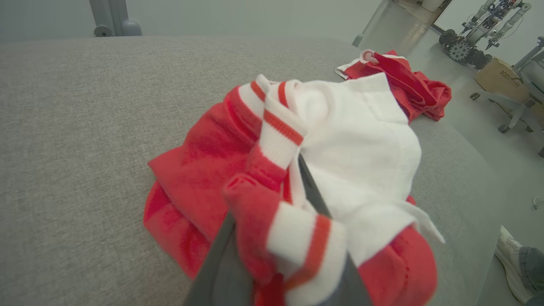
Find the distance between the point at column 175, row 83 and the camera.
0.198 metres
I need to know which is nearer the camera, the point at column 177, row 45 or the point at column 82, row 286.
the point at column 82, row 286
distance camera the point at column 460, row 291
0.186 metres
Under 0.2 metres from the camera, the point at column 73, row 270? (Y/N)
Y
how far is it the point at column 460, row 291 to the point at column 175, row 83
0.338 metres
Checking: how far is the point at column 102, row 225 from my camera right now?
0.113 metres
